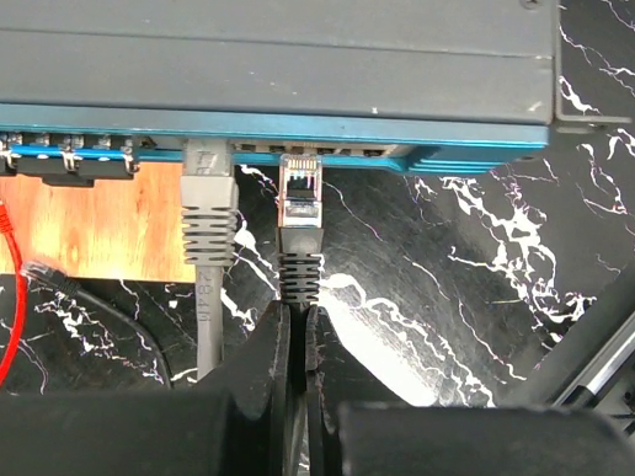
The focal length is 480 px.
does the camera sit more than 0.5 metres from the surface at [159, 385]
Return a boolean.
false
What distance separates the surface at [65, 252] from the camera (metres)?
I'd estimate 0.378 metres.
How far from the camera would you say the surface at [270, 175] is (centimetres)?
41.2 centimetres from the camera.
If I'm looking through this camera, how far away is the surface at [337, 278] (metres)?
Looks like 0.407 metres.
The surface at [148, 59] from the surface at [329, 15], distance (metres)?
Estimated: 0.042 metres.
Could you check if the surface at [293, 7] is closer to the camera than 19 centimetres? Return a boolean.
true
